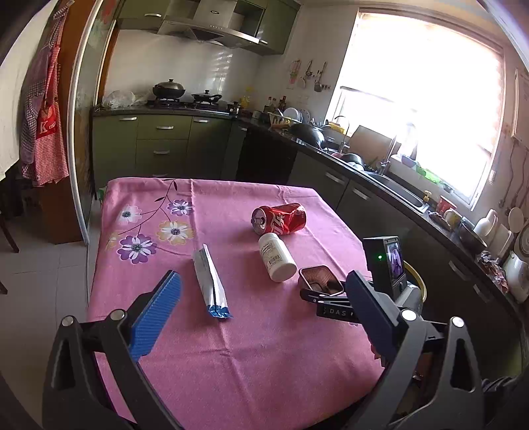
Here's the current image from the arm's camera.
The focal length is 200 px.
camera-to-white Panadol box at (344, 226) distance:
Can't see any white Panadol box
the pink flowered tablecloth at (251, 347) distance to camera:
21.4 cm
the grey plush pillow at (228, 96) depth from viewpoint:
Not visible
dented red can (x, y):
(279, 219)
